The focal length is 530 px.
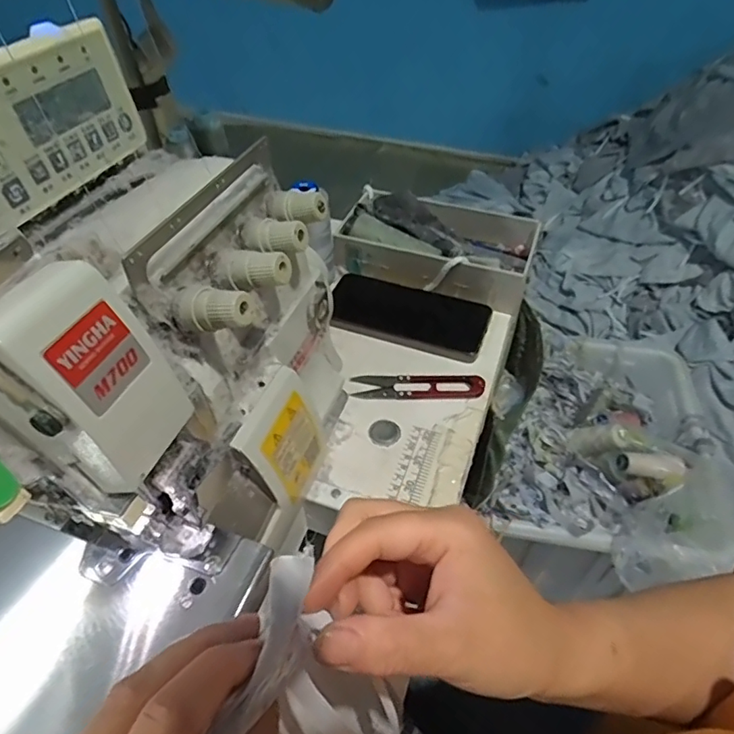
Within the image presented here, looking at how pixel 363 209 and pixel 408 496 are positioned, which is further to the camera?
pixel 363 209

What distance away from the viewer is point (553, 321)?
5.999ft

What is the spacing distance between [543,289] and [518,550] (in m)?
1.134

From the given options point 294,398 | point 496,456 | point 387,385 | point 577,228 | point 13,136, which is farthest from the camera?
point 577,228

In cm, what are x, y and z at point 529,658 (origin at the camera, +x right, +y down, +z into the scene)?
(7.0, 12.5, 22.7)

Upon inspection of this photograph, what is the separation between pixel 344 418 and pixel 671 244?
1766 mm

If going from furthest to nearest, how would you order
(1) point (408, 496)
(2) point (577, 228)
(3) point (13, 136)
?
(2) point (577, 228), (1) point (408, 496), (3) point (13, 136)

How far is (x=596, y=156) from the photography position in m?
2.173

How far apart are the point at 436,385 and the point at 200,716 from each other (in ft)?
1.165

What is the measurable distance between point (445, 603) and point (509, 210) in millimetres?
2187

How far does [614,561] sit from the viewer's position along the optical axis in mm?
842

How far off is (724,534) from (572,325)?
1039mm

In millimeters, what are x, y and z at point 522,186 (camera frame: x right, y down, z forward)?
(667, -774, 2242)

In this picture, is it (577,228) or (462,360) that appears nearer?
(462,360)

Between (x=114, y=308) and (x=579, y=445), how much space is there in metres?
0.971

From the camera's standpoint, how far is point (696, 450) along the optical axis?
0.996 m

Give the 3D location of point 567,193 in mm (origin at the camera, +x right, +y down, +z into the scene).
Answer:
(825, -714, 2156)

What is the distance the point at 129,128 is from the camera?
0.322 m

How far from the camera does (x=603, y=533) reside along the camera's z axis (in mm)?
869

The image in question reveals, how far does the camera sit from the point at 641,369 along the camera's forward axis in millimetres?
1182

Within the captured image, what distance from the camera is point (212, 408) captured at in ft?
0.907

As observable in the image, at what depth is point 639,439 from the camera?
0.947m

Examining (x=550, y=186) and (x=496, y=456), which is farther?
(x=550, y=186)
